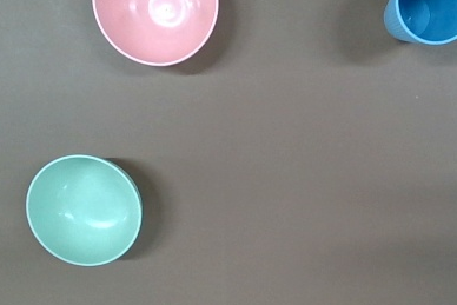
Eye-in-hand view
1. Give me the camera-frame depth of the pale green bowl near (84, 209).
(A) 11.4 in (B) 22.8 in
B
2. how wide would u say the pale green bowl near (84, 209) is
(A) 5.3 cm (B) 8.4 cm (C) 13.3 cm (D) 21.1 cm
C
